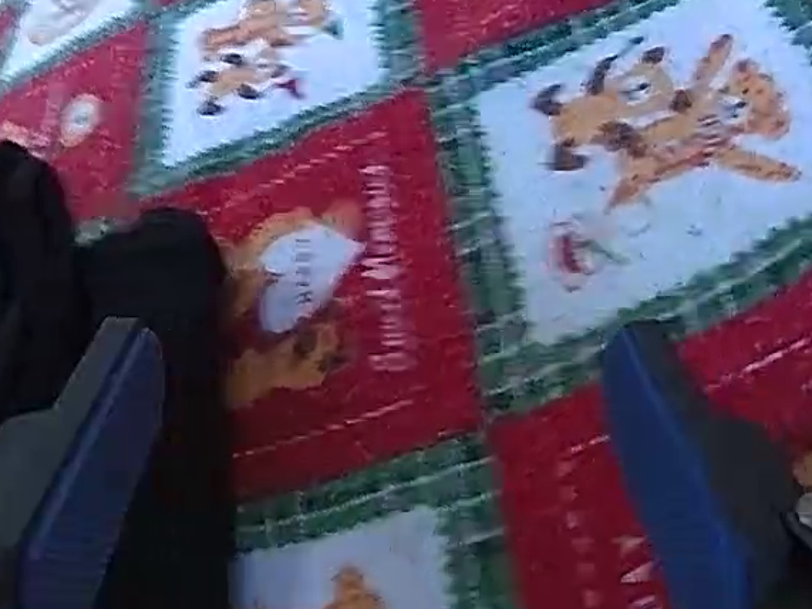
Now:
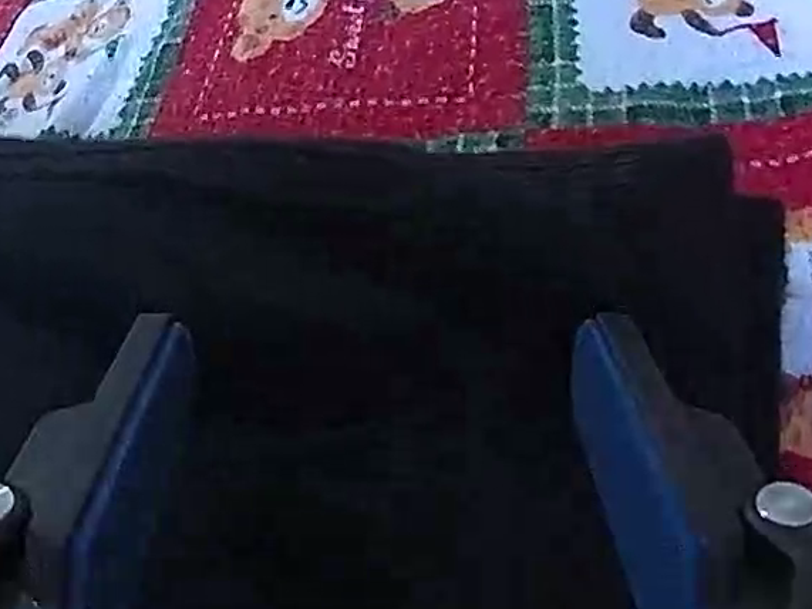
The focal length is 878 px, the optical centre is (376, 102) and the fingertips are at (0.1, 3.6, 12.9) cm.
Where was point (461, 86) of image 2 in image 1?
[91, 188]
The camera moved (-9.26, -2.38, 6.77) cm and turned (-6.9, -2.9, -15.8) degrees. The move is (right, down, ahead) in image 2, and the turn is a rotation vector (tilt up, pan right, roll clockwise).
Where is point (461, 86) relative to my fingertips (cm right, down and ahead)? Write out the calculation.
Match in image 1: (91, 188)
Lens distortion: small
With the camera's turn undone = (91, 188) rotated by (6.9, 2.9, 15.8) degrees = (141, 9)
Parallax in x = 141 - 461 = -320 px
Pixels from centre = 141 - 376 = -235 px
Depth = (focal length * move right - pixels from centre * move ahead) / parallax = (878 * (-9.26) - (-235) * 6.77) / (-320) = (-8130.28 - (-1590.95)) / (-320) = -6539.33 / (-320) = 20.4 cm
Right of the camera = (x - centre x) * depth / focal length = (461 - 376) * 20.4 / 878 = 2.0 cm
Down from the camera = (y - centre y) * depth / focal length = (86 - 102) * 20.4 / 878 = -0.4 cm
Offset = (right, down, depth) - fingertips = (2.0, -0.4, 20.4) - (0.1, 3.6, 12.9) = (1.9, -4.0, 7.5) cm
Between the fingers? no
